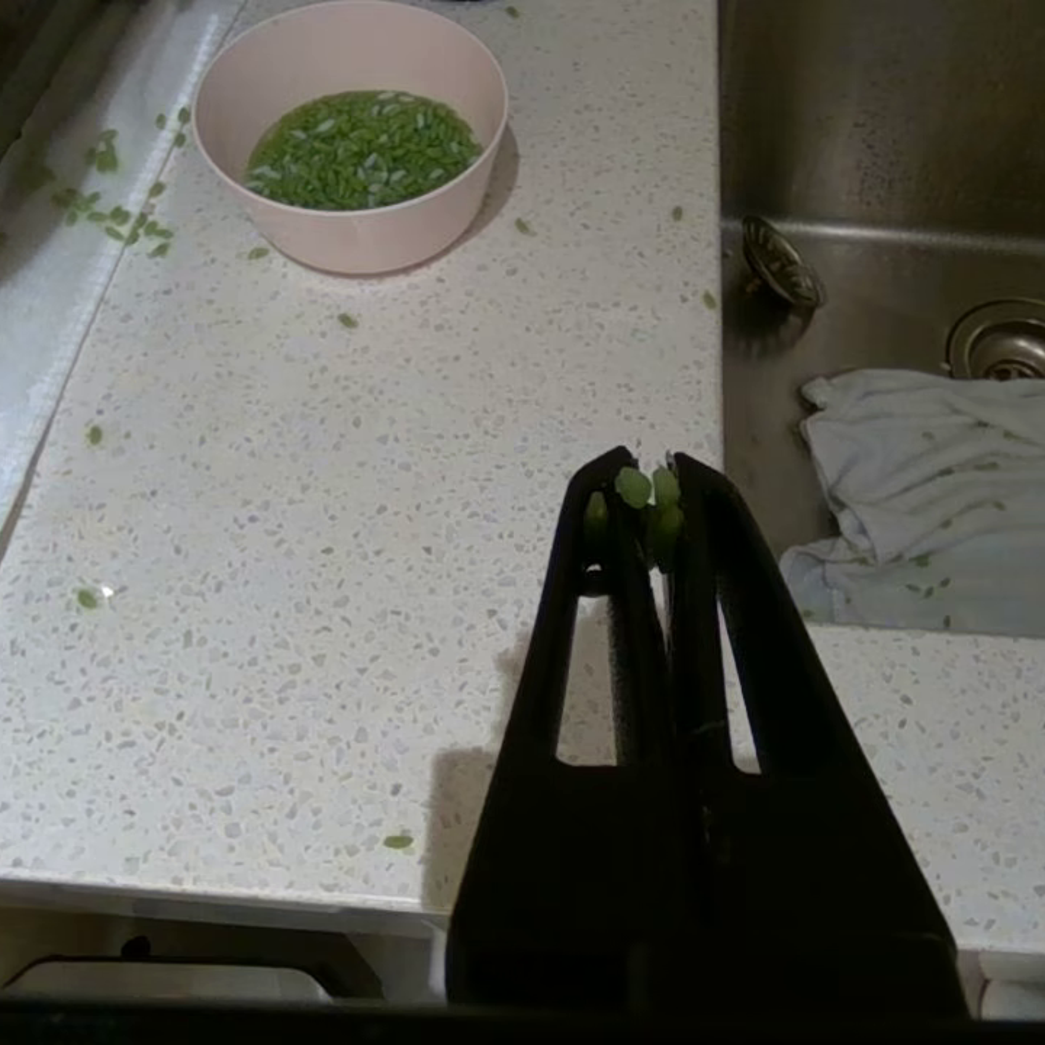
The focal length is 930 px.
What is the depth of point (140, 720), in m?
0.31
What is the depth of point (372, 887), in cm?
28.9
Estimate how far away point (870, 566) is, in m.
0.56
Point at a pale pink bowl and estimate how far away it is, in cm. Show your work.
Position in the image: (350, 45)
Endpoints: (200, 85), (489, 176)
Apparent size = sqrt((489 - 200)^2 + (176 - 85)^2) = 303 px
Actual size: about 12.3 cm
Distance = focal length * actual size / apparent size = 930 * 12.3 / 303 = 37.8 cm
